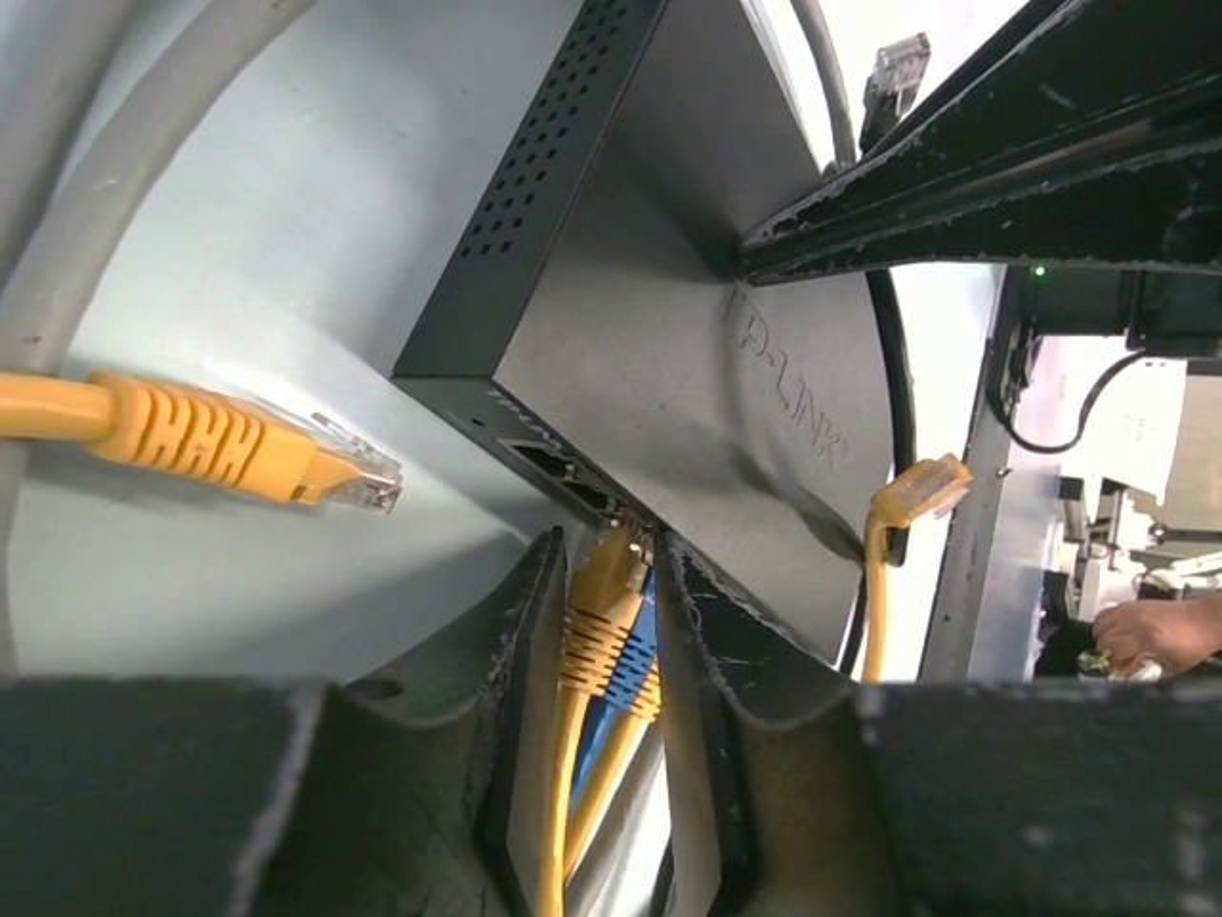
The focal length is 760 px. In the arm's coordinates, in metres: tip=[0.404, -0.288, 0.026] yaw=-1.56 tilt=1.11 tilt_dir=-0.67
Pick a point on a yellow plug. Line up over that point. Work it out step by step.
Yellow plug: at (608, 589)
Going straight down, the gripper lands at: (527, 520)
Error right in the picture: about 0.005 m
Error up in the picture: about -0.013 m
Picture right, in the arm's axes = (cos(yaw), sin(yaw)) = (cos(-1.56), sin(-1.56)) = (0.011, -1.000)
Picture up, in the arm's axes = (-sin(yaw), cos(yaw)) = (1.000, 0.011)
Move = error right * picture right + error up * picture up = 0.005 * (0.011, -1.000) + (-0.013) * (1.000, 0.011) = (-0.013, -0.005) m
Target = tip + move = (0.404, -0.288) + (-0.013, -0.005) = (0.391, -0.293) m
Distance to move = sqrt((-0.013)^2 + (-0.005)^2) = 0.014 m
Lined up to begin with (within 0.02 m)? 0.014 < 0.02, so yes
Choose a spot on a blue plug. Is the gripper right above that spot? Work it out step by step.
Blue plug: at (642, 646)
Going straight down, the gripper lands at: (527, 520)
Error right in the picture: about 0.013 m
Error up in the picture: about -0.027 m
Picture right, in the arm's axes = (cos(yaw), sin(yaw)) = (cos(-1.56), sin(-1.56)) = (0.011, -1.000)
Picture up, in the arm's axes = (-sin(yaw), cos(yaw)) = (1.000, 0.011)
Move = error right * picture right + error up * picture up = 0.013 * (0.011, -1.000) + (-0.027) * (1.000, 0.011) = (-0.027, -0.013) m
Target = tip + move = (0.404, -0.288) + (-0.027, -0.013) = (0.377, -0.301) m
Distance to move = sqrt((-0.027)^2 + (-0.013)^2) = 0.030 m
Lined up (within 0.02 m)? 0.030 >= 0.02, so no
